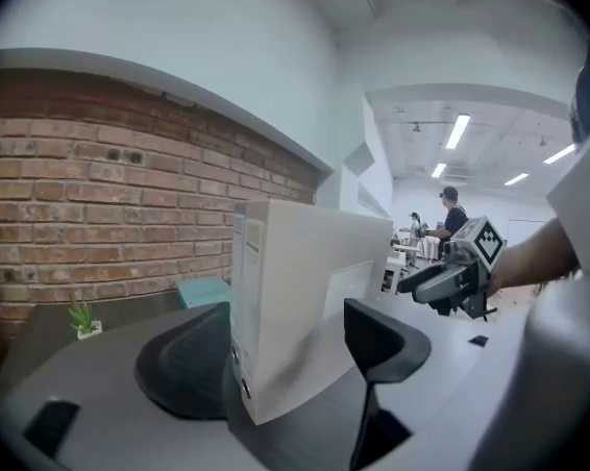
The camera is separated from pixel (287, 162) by 85.2 centimetres.
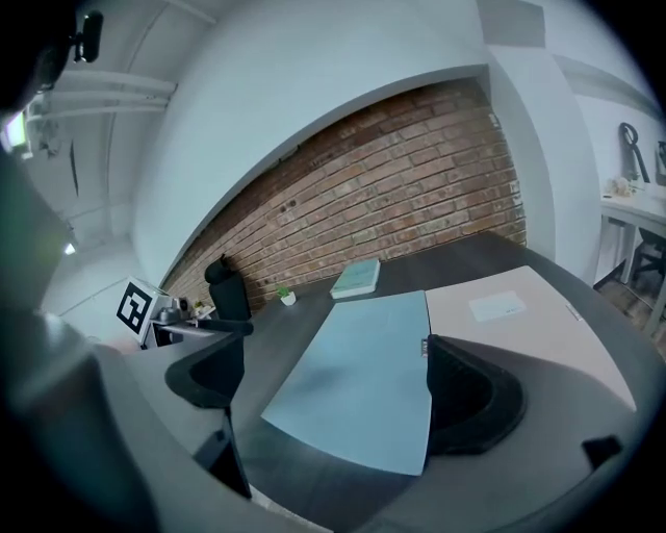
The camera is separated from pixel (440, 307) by 25.1 centimetres.
